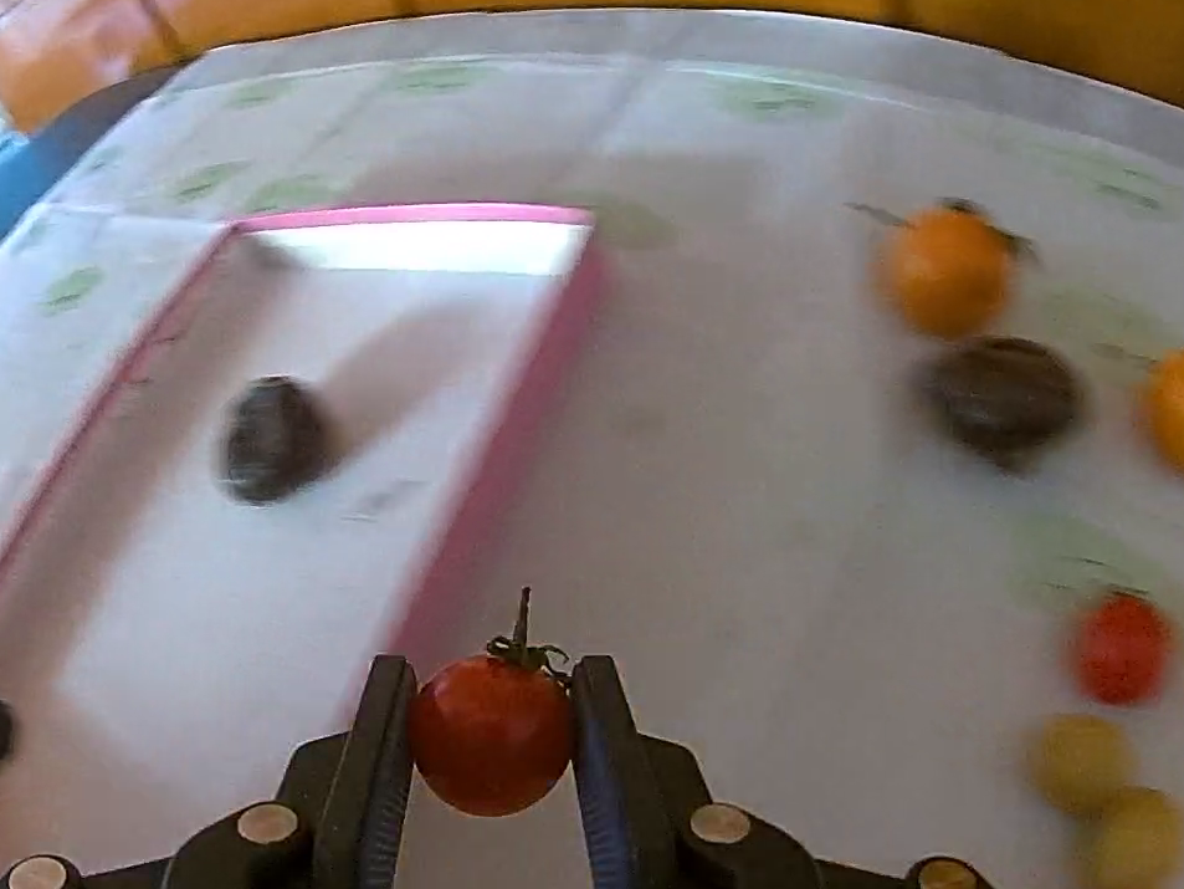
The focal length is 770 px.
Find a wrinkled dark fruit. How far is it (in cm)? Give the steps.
Pixel: (275, 439)
Edge pixels: (275, 377), (275, 500)
Size in the image = 500 − 377 = 123 px
True size ≈ 4.2 cm
Depth = focal length × true size ÷ size in the image = 770 × 4.2 ÷ 123 = 26.3 cm
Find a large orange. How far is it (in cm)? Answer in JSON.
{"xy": [944, 265], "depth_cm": 19.5}
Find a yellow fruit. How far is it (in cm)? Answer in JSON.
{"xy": [1082, 759], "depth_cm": 12.7}
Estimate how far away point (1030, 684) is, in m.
0.154
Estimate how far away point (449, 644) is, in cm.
21.3
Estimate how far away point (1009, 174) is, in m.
0.239
